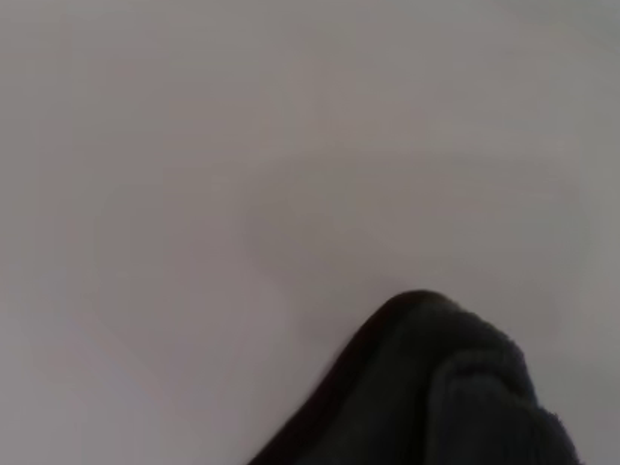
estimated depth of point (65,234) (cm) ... 25.0
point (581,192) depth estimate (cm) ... 27.5
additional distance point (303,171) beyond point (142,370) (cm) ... 4.3
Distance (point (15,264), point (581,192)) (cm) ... 16.2
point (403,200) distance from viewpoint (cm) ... 26.8
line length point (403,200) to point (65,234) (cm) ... 9.6
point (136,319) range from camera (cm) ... 23.6
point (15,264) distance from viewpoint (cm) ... 24.3
